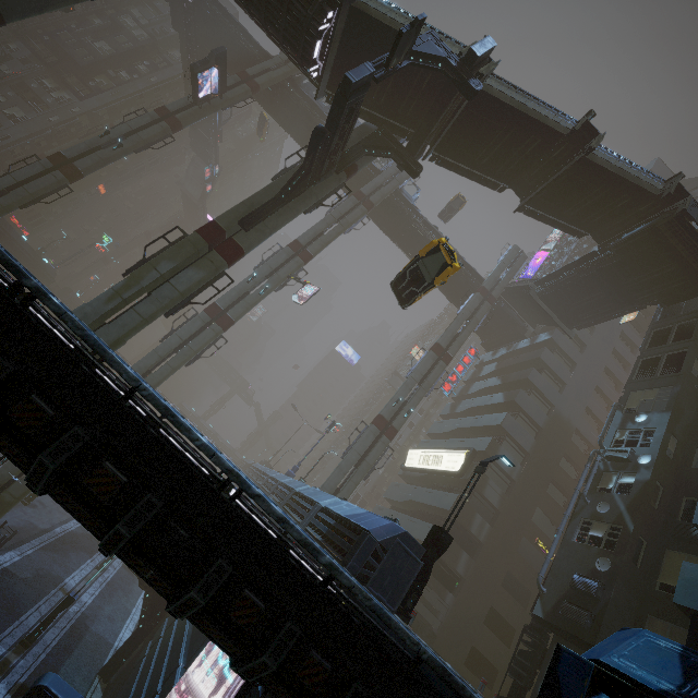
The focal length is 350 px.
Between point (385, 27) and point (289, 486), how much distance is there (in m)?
26.2

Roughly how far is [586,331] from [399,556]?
3786 cm

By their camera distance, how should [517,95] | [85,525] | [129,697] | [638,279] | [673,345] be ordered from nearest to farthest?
[85,525] → [129,697] → [517,95] → [673,345] → [638,279]

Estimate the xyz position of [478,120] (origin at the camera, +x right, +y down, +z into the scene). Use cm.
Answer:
(713, -1260, 1925)

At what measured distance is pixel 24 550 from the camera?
22375mm

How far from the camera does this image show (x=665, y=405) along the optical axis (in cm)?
1944

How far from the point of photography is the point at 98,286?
262ft

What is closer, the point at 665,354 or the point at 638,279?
the point at 665,354

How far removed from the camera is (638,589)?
15.0 m

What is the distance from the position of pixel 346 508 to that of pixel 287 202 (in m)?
15.0

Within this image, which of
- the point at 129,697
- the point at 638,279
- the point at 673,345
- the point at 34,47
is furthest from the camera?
the point at 34,47

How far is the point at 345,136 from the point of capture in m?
17.1

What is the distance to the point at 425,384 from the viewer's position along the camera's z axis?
3080 cm

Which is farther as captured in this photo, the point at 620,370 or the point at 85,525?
the point at 620,370

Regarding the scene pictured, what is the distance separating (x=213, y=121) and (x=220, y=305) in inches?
1476

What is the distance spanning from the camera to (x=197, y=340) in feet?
83.1

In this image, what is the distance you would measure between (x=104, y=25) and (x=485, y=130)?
63.8m

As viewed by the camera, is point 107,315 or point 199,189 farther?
point 199,189

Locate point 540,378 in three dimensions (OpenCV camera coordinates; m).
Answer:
(18.78, 2.94, 34.25)

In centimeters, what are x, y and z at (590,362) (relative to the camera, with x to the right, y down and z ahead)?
(2576, 145, 3722)

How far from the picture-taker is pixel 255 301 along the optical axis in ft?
90.5

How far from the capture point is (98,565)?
27.6 m

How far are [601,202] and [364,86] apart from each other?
17.1 meters
